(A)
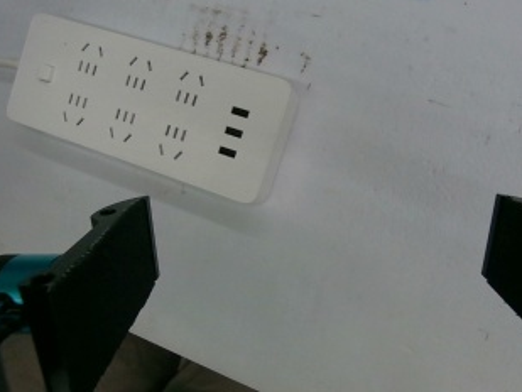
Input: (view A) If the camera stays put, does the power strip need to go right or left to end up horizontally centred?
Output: right
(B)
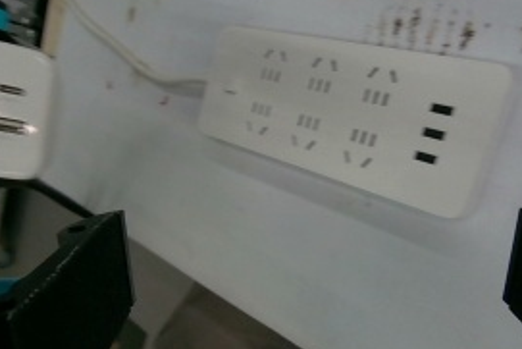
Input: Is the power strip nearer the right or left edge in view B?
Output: right
